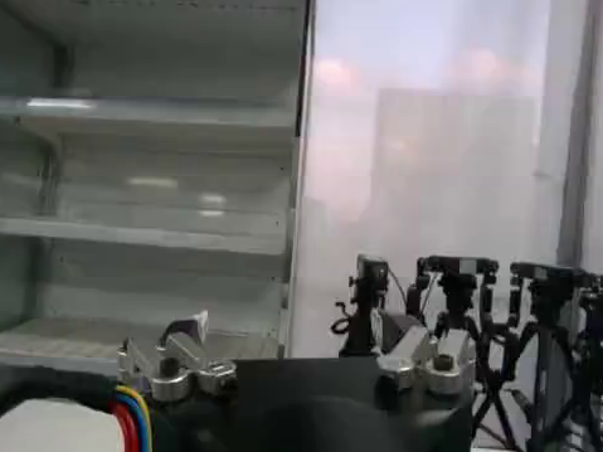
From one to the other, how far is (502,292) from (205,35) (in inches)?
54.41

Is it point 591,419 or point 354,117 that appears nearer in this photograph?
point 591,419

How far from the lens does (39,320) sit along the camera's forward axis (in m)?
1.420

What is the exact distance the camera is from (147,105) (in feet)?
3.848

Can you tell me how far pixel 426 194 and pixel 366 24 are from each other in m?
0.710

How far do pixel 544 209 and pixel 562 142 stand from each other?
0.273 metres

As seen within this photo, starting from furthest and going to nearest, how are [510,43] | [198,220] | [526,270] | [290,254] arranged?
1. [510,43]
2. [198,220]
3. [526,270]
4. [290,254]

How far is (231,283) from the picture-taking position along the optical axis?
146.8 cm

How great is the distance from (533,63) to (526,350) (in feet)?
3.631

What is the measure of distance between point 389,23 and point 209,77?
0.744 metres

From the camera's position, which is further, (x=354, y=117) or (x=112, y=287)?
(x=354, y=117)

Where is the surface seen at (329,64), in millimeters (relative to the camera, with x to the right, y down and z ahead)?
(106, -633, 1658)

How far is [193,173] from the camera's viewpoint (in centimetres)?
150.6

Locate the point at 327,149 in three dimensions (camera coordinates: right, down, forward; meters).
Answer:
(0.101, -0.301, 1.654)

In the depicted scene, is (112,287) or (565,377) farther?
(112,287)

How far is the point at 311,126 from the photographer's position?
1.653 meters

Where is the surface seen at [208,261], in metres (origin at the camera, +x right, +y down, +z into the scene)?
(-0.333, 0.125, 1.471)

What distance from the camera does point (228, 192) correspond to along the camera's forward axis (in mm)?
1503

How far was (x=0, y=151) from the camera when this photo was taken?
1.251m

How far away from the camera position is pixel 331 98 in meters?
1.658

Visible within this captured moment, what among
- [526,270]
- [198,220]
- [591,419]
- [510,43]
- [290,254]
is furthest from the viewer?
[510,43]

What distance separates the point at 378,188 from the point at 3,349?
1368mm

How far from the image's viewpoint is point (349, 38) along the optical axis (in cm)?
166.5
